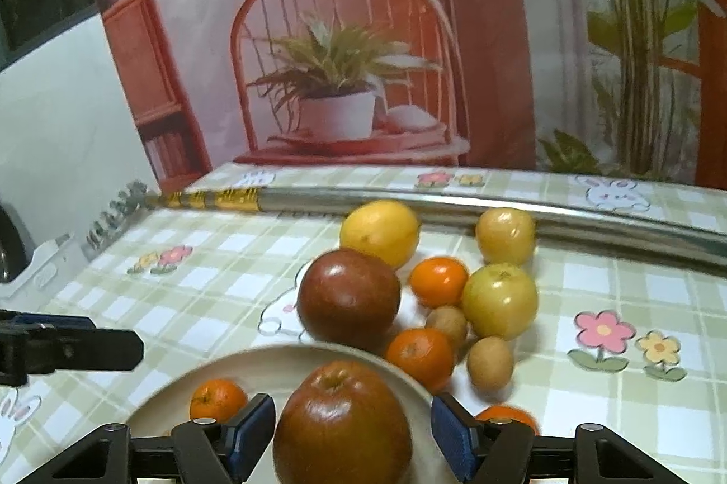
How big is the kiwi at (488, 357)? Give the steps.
Actual size ≈ 2.9 cm
Opposite edges: (483, 338), (498, 390)
Size in the image = √((498 − 483)² + (390 − 338)²) = 54 px
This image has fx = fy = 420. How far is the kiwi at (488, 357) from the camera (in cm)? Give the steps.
Distance from the camera = focal length × actual size ÷ size in the image = 420 × 2.9 ÷ 54 = 22.6 cm
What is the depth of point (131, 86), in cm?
77.3
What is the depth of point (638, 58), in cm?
43.4
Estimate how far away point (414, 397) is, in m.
0.197
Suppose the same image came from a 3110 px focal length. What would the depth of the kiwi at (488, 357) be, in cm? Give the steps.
Distance from the camera = focal length × actual size ÷ size in the image = 3110 × 2.9 ÷ 54 = 167.0 cm
